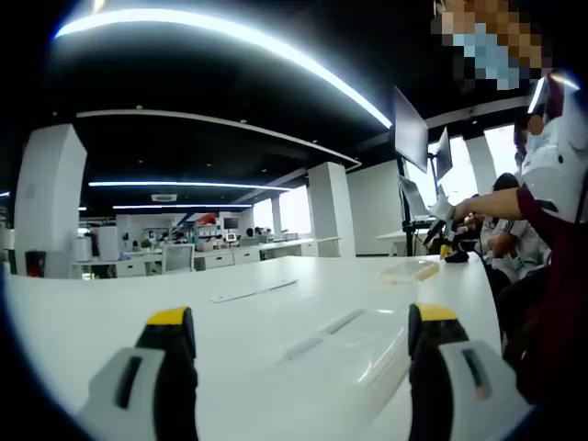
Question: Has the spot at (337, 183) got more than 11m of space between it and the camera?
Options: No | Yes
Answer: No

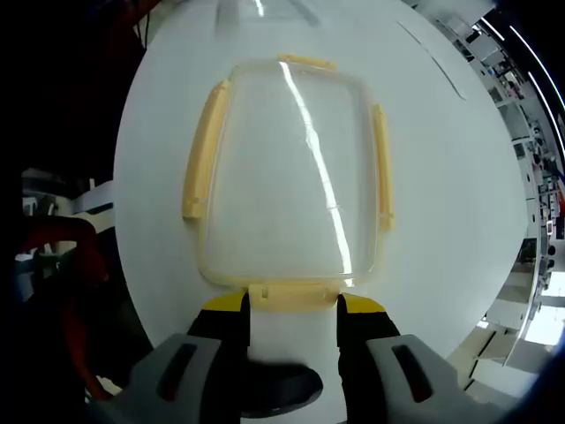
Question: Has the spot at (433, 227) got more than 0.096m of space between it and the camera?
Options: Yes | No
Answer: Yes

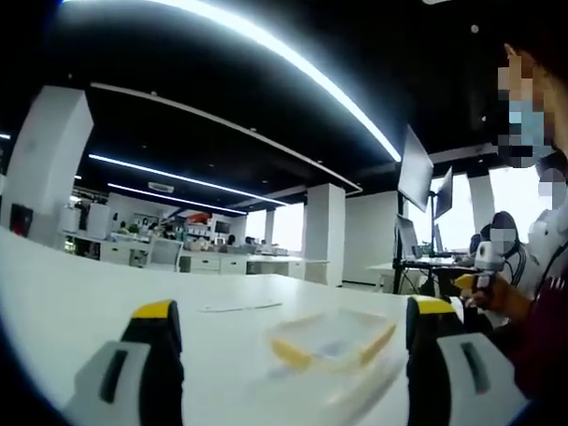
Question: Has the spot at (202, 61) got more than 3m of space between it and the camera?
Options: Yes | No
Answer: No

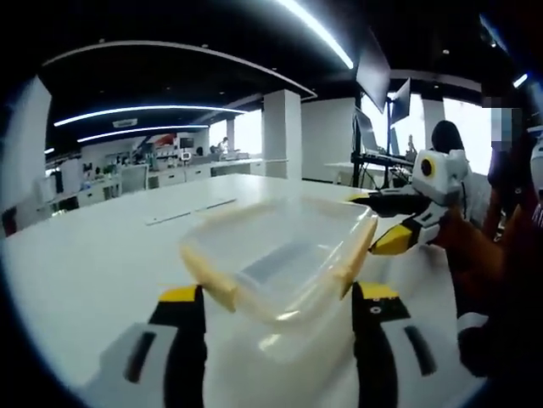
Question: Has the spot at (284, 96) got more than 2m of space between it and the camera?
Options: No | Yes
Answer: Yes

